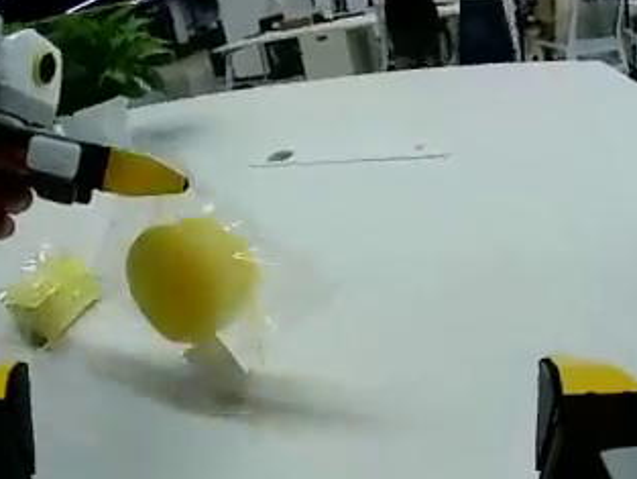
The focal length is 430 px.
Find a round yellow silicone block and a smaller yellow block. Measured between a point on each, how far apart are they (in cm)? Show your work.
Round yellow silicone block: pixel (190, 274), depth ≈ 23.9 cm
Smaller yellow block: pixel (51, 294), depth ≈ 34.7 cm
Difference across the image ≈ 17.0 cm
Depth difference = 34.7 - 23.9 = 10.8 cm
Straight-line distance = √(difference across the image² + depth difference²) = √(17.0² + 10.8²) = 20.1 cm
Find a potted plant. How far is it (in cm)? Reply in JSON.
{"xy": [108, 54], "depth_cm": 80.1}
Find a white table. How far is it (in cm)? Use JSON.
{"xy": [485, 288], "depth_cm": 30.3}
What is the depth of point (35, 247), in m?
0.543
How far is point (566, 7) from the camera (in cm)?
189.0
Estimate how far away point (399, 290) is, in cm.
32.8
